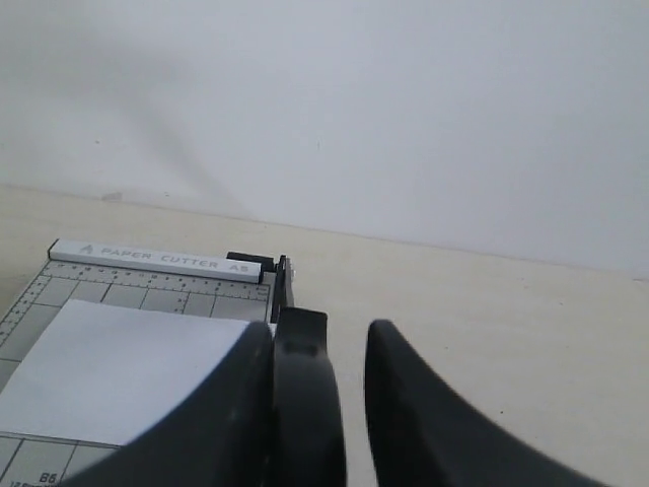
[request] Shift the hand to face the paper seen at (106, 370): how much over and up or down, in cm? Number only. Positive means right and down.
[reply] -13.2, 12.5
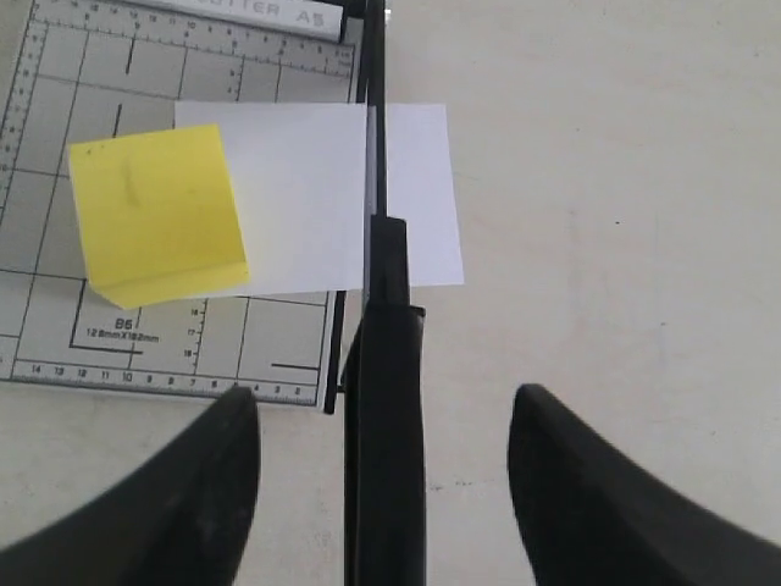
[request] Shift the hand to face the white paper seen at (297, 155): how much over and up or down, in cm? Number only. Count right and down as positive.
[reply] -4.7, -1.4
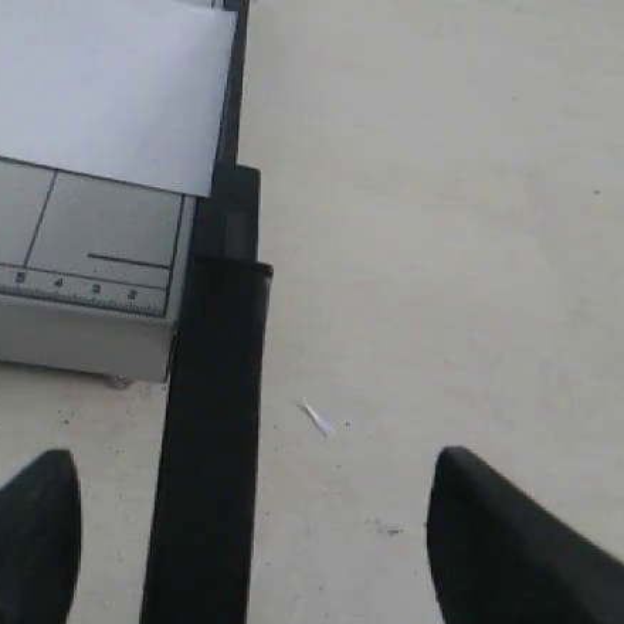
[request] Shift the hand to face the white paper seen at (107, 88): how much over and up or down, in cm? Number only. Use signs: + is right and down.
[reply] -5.2, -5.8
